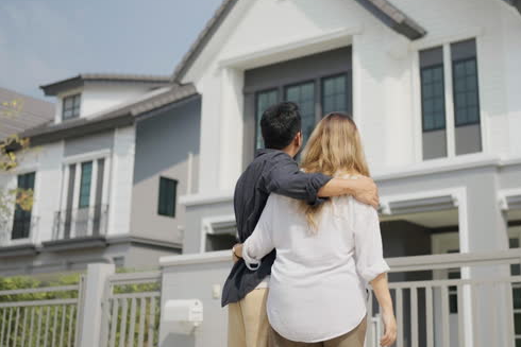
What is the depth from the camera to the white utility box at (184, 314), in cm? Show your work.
Opposite edges: (160, 316), (203, 316)
Actual size across the view ≈ 38.8 cm
Size in the image = 203 - 160 = 43 px
Focal length ≈ 740 px
Distance from the camera = focal length * actual size / size in the image = 740 * 38.8 / 43 = 667.7 cm
